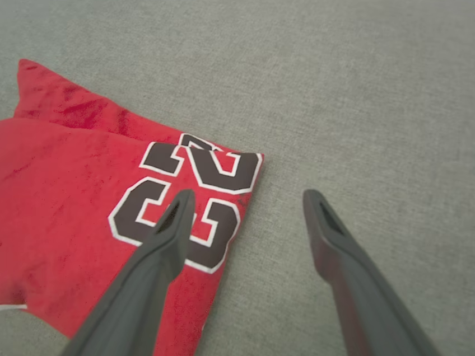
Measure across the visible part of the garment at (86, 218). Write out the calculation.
Real size: about 15.6 cm
Endpoints: (45, 321), (130, 112)
Apparent size = sqrt((130 - 45)^2 + (321 - 112)^2) = 226 px
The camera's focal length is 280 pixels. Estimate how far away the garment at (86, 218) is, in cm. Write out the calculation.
Distance = focal length * real size / apparent size = 280 * 15.6 / 226 = 19.3 cm
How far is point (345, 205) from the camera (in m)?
0.185
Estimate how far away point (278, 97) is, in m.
0.228
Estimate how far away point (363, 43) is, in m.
0.252
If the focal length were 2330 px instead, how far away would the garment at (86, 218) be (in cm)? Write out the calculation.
Distance = focal length * real size / apparent size = 2330 * 15.6 / 226 = 160.8 cm
